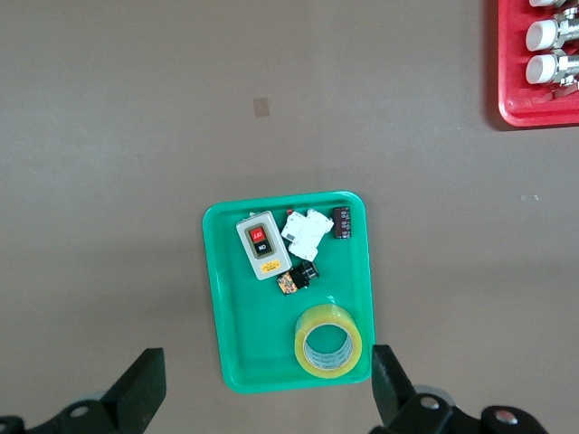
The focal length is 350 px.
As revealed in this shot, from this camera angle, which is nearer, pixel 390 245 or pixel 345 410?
pixel 390 245

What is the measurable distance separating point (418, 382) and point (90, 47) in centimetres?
80.0

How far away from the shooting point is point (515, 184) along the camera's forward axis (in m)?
0.59

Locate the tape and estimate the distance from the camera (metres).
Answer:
(328, 338), 0.621 metres

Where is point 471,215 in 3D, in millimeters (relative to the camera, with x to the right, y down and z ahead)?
(305, -9, 593)

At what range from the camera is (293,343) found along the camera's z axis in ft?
2.04

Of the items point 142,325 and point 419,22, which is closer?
point 419,22

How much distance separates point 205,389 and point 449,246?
50.2 centimetres

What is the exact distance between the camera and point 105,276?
0.60 meters

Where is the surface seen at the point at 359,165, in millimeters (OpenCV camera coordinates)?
(111, -93, 581)

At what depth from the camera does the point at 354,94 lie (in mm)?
566

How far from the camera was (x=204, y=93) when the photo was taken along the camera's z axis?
56.5 centimetres

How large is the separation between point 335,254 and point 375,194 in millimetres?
122

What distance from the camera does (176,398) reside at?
2.086ft

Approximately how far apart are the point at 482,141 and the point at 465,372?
411 mm

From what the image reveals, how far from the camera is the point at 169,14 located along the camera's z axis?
0.55 meters

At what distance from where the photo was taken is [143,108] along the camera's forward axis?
0.57 meters

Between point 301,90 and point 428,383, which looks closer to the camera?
point 301,90
